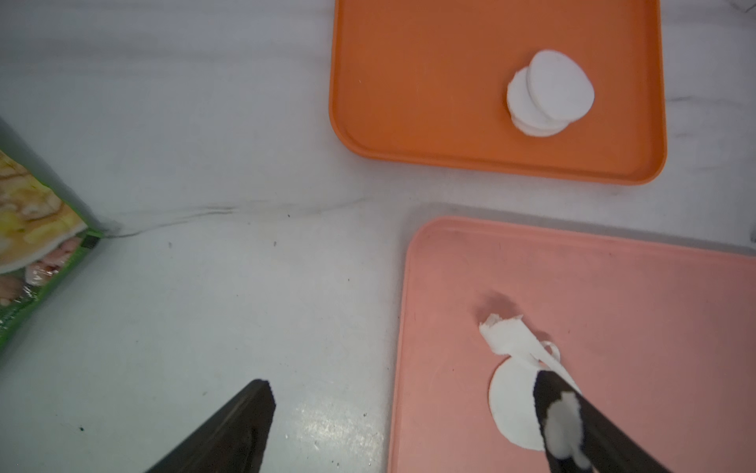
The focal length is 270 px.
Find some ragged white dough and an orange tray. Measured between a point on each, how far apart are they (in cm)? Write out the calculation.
Ragged white dough: pixel (560, 87), depth ≈ 22.7 cm
Orange tray: pixel (426, 60), depth ≈ 23.2 cm
Gap in the image plane ≈ 11.6 cm
Depth gap = 23.2 − 22.7 = 0.5 cm
Straight-line distance = √(gap in the image plane² + depth gap²) = √(11.6² + 0.5²) = 11.6 cm
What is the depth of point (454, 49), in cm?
23.7
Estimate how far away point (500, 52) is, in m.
0.243
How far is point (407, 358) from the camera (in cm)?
20.8
